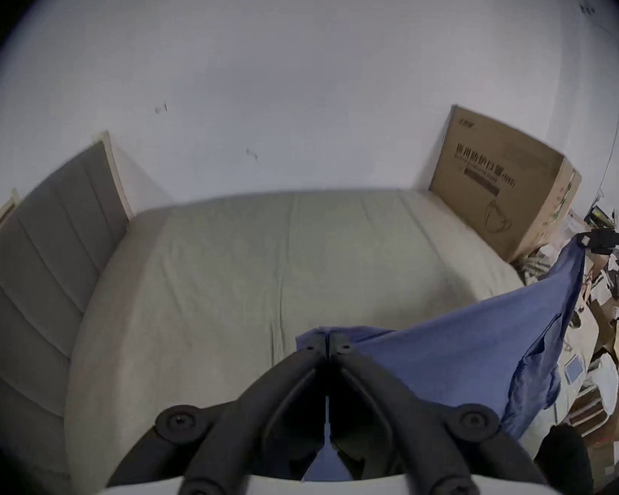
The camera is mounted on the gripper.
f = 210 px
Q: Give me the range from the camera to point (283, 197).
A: 33 in
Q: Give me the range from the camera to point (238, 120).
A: 26 in
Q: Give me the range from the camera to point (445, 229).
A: 29 in
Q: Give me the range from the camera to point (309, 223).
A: 28 in
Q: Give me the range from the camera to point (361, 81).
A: 25 in
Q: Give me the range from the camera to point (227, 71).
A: 21 in
